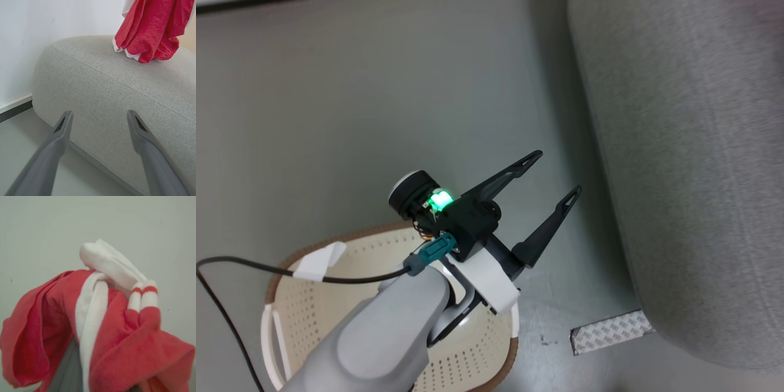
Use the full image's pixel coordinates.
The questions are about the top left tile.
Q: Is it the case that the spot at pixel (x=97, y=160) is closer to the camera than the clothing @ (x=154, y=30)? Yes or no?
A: no
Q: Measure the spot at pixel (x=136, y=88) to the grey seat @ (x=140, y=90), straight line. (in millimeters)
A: A straight line from the spot at pixel (x=136, y=88) to the grey seat @ (x=140, y=90) would be 9 mm long.
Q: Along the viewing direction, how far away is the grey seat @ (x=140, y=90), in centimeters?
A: The grey seat @ (x=140, y=90) has a depth from the camera of 27.4 cm.
